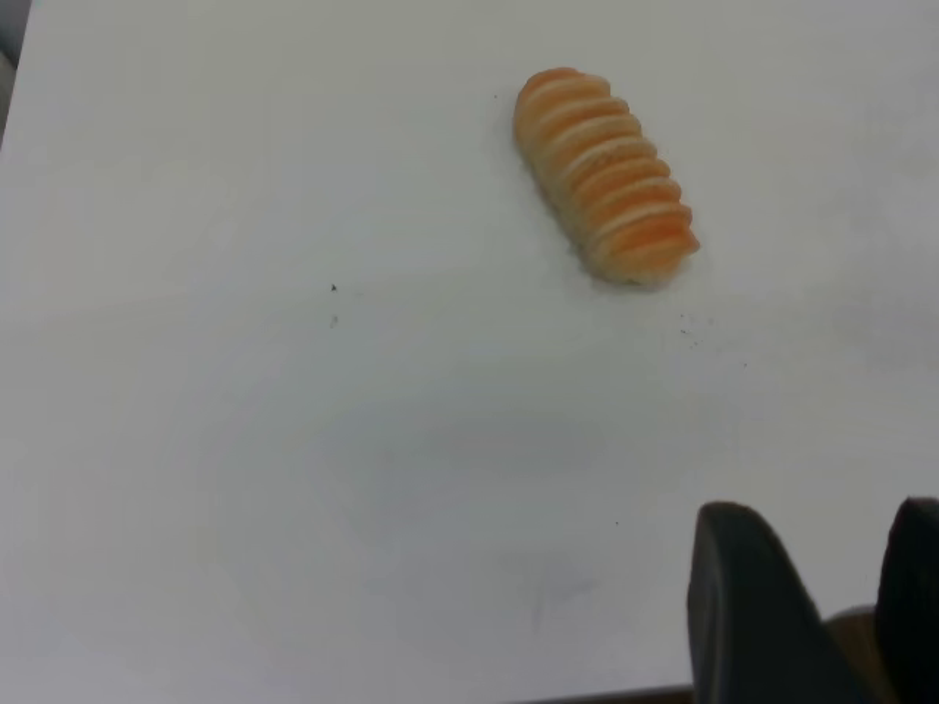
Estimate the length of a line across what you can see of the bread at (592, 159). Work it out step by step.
True size ≈ 13.7 cm
Endpoints: (540, 73), (665, 280)
Apparent size = sqrt((665 - 540)^2 + (280 - 73)^2) = 242 px
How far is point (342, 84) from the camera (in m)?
0.575
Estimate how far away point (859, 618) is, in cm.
41.2
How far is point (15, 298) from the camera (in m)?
0.522
